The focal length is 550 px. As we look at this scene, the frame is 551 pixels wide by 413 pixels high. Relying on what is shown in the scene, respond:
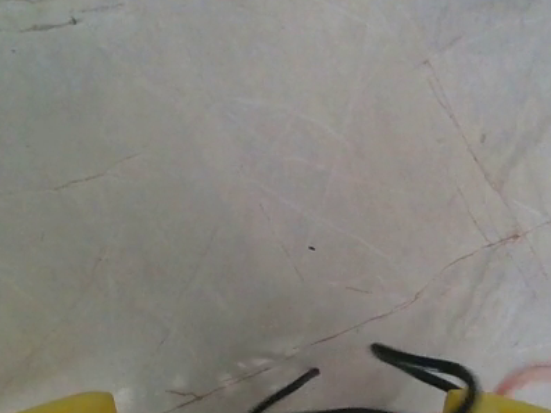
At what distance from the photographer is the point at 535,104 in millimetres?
144

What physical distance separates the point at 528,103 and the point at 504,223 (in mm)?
33

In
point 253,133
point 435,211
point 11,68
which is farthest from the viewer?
point 435,211

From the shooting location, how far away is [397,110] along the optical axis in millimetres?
126

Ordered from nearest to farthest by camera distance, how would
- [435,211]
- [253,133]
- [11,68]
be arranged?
[11,68] → [253,133] → [435,211]

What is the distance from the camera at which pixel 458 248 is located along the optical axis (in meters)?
0.143

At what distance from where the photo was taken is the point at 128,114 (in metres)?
0.101

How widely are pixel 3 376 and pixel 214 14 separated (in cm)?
7.9

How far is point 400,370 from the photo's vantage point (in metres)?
0.142

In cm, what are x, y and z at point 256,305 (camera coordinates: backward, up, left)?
(-12.0, -2.2, 0.4)

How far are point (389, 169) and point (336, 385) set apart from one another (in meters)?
0.055

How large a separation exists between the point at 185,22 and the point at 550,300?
0.132 m

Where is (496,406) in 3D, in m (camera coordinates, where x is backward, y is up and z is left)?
(-0.081, -0.030, -0.033)

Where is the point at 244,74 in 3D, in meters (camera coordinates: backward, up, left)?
(-0.109, 0.026, 0.006)

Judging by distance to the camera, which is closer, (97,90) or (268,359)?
(97,90)

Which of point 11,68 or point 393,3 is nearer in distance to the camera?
point 11,68

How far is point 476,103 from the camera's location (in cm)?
13.5

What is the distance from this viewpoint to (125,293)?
10.7cm

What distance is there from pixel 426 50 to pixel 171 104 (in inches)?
2.42

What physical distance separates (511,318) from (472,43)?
7.9 cm

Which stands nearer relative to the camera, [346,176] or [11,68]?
[11,68]

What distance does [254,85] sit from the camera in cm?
11.0

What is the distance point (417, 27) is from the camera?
124 mm
